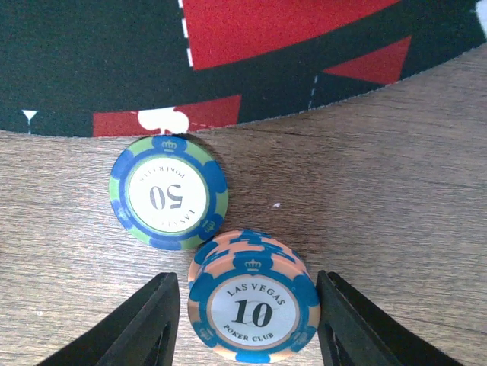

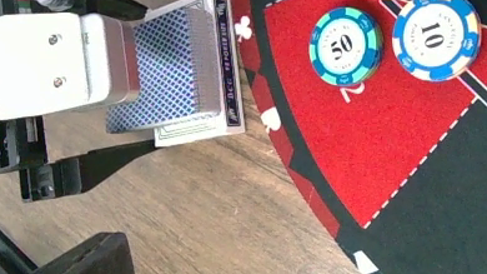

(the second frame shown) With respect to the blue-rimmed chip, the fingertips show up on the left side of the frame.
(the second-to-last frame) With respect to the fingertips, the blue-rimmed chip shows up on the left side of the frame.
